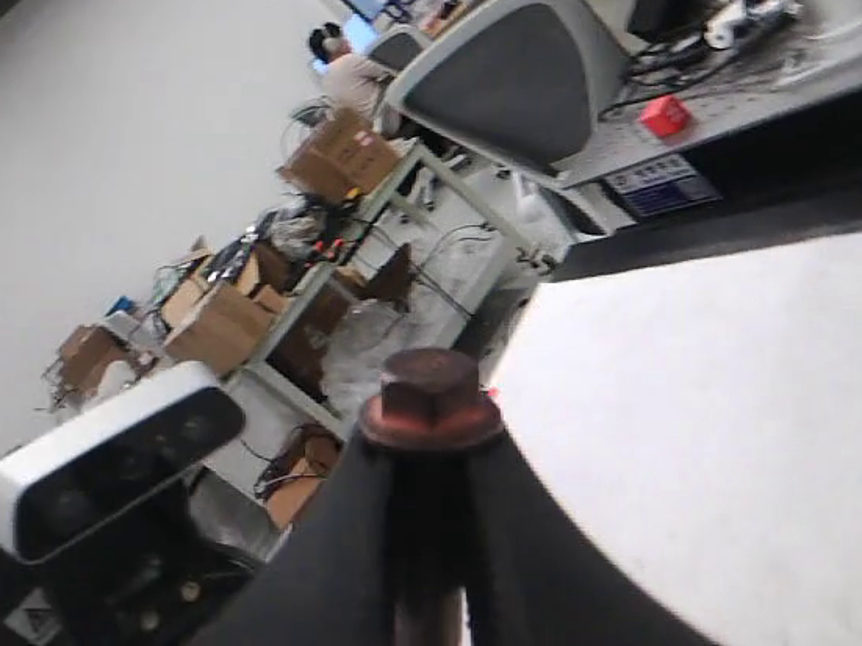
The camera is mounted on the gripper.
breadth of the box at pixel (344, 157) (feet):
0.9
camera-to-box at pixel (344, 157) distance (feet):
8.2
